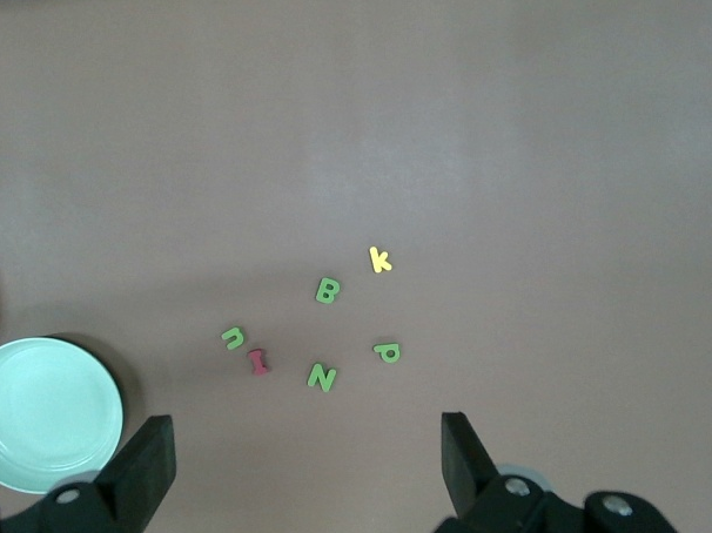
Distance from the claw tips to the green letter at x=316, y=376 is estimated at 43 centimetres.
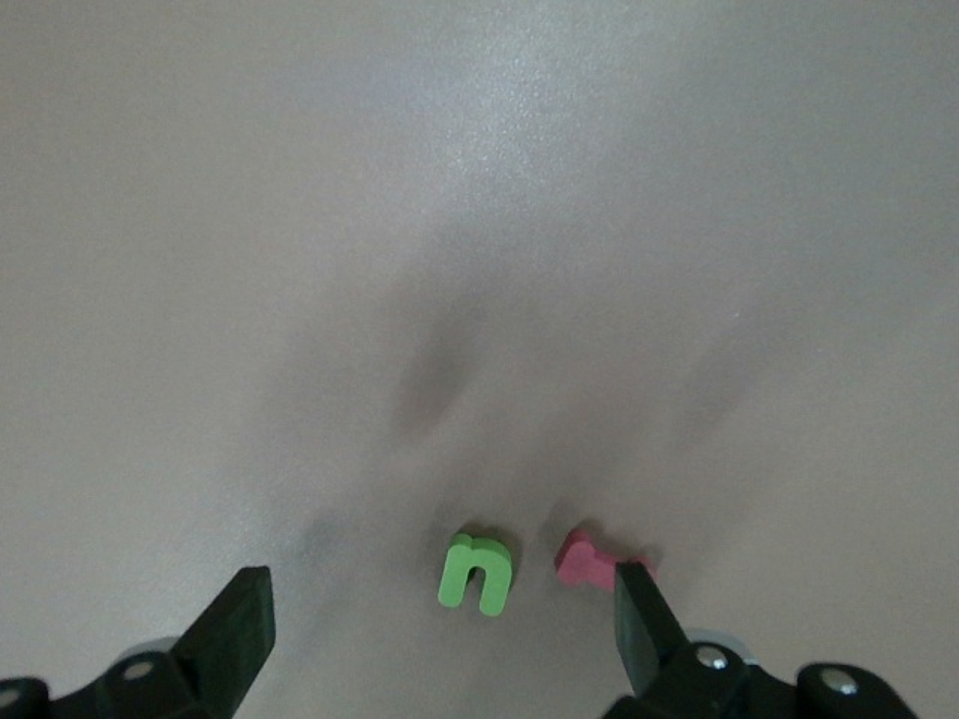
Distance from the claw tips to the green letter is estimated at 3 centimetres.
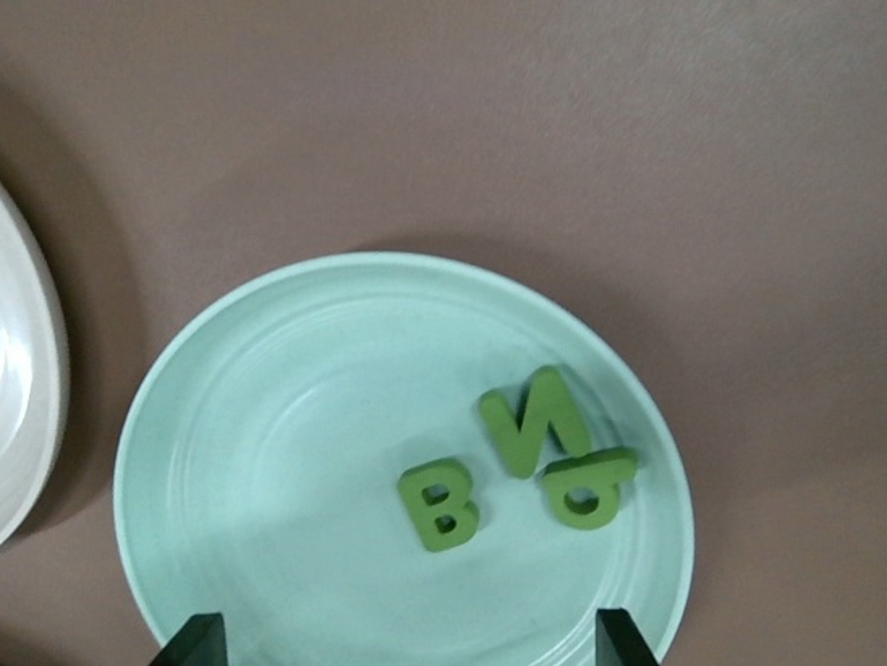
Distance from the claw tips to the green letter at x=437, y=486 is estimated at 7 centimetres.
